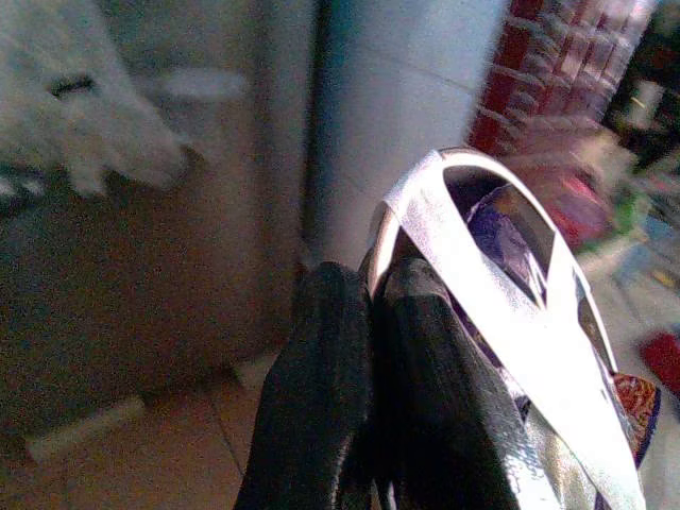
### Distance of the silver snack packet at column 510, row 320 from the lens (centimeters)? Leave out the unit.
11.8

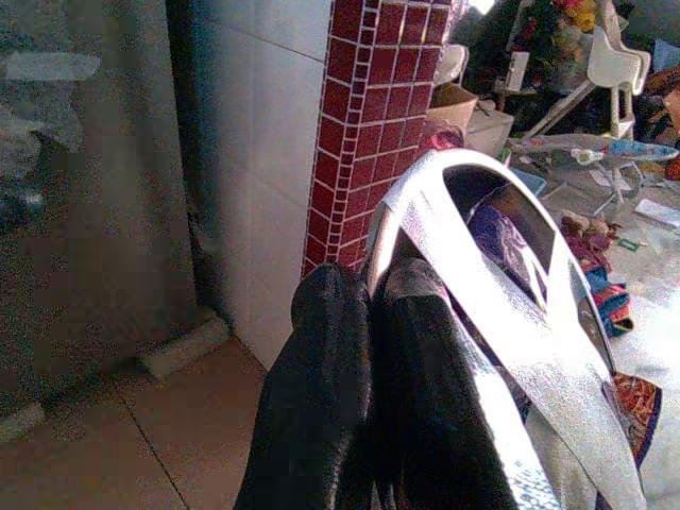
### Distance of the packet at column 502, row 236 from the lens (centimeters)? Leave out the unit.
14.9

